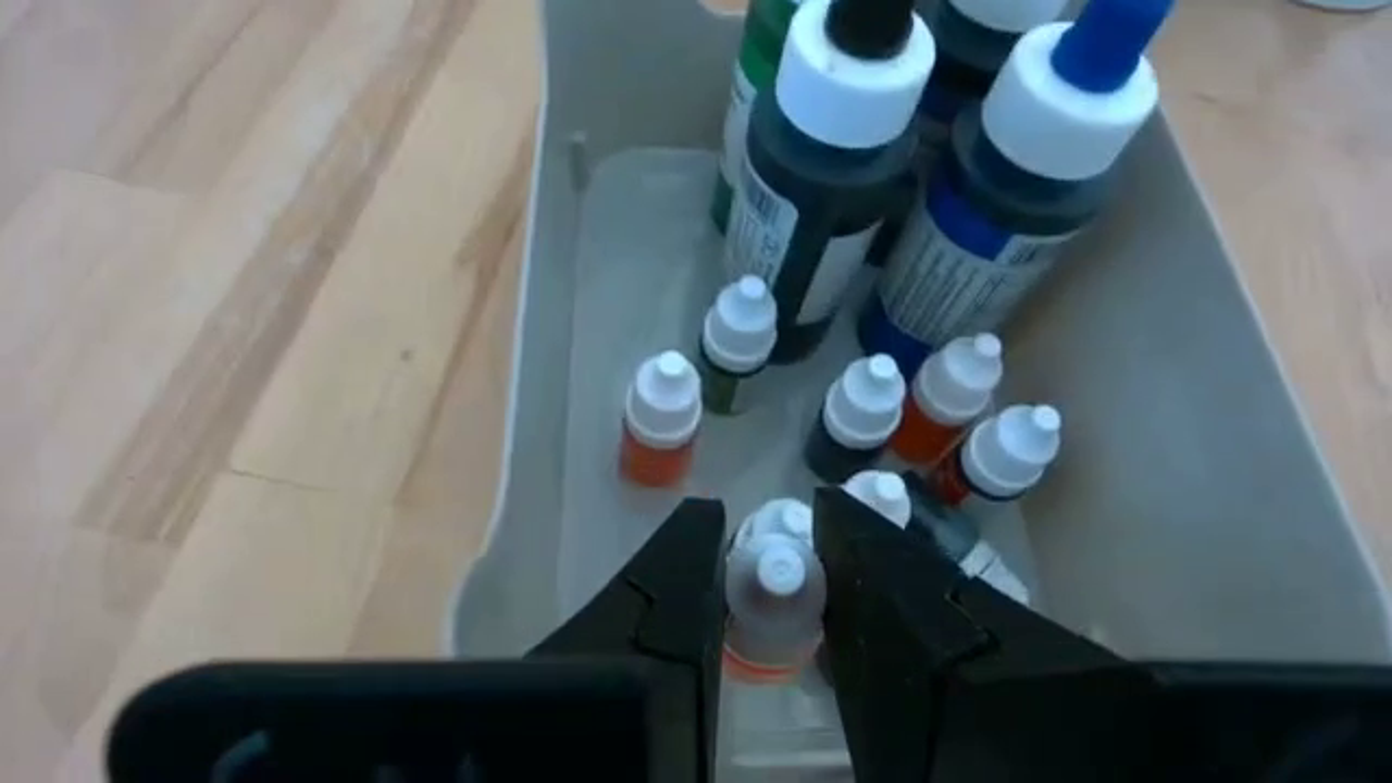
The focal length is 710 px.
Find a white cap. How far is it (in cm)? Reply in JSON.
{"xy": [849, 96], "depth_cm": 12.3}
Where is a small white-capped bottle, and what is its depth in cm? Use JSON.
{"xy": [742, 316], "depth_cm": 16.0}
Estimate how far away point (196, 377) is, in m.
0.19
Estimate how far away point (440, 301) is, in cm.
20.6
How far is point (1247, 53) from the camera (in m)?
0.29
